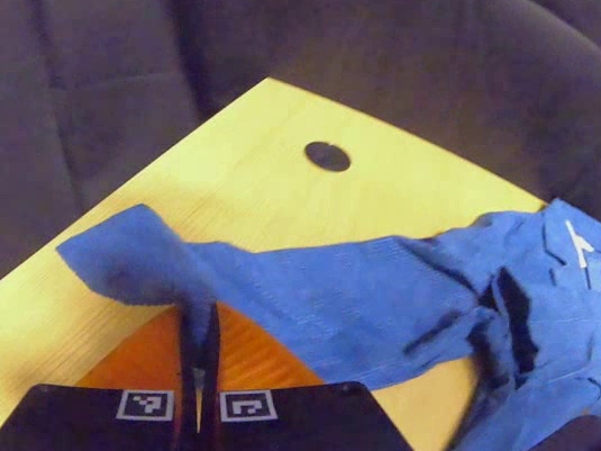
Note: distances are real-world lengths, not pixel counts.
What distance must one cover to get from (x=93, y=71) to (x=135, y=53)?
0.074 m

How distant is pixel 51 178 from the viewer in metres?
0.475

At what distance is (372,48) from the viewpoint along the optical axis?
14.90 inches

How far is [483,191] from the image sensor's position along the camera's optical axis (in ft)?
1.397

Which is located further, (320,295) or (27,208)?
(27,208)

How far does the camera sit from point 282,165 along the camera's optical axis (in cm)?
37.3

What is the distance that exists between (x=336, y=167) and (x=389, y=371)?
245mm

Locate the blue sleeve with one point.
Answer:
(153, 268)

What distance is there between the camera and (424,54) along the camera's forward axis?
0.363m

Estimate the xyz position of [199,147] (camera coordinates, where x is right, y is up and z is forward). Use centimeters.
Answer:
(-10.8, 9.6, 36.9)

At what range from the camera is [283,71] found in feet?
1.460

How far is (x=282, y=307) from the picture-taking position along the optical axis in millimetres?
239

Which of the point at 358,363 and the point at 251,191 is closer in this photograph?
the point at 358,363

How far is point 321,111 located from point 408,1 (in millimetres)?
198

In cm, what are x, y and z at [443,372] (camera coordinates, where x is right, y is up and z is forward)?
(11.5, -12.5, 23.6)

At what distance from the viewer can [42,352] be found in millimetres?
183

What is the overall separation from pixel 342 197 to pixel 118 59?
40.8 centimetres

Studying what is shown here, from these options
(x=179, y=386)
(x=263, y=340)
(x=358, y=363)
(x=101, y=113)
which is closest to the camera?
(x=179, y=386)
